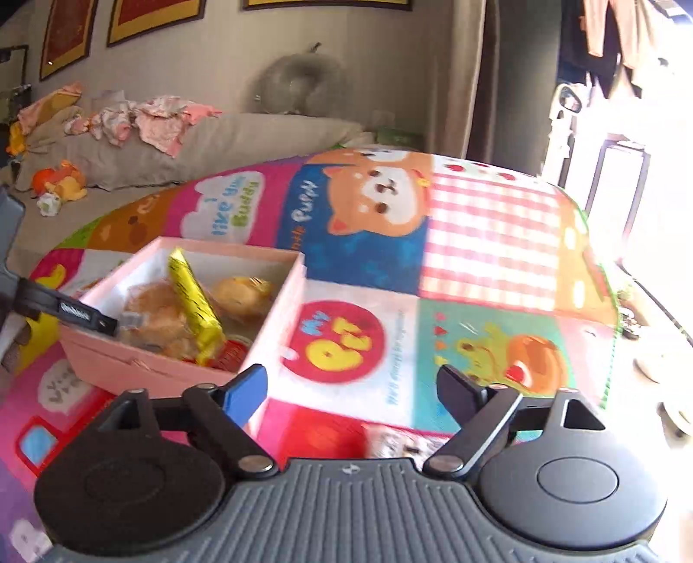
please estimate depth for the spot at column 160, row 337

239 millimetres

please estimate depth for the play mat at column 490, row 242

399 millimetres

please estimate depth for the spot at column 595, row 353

326 millimetres

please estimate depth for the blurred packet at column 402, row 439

219 millimetres

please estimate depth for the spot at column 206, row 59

1026 millimetres

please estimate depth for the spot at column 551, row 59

644 millimetres

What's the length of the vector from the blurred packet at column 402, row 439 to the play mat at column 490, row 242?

290 millimetres

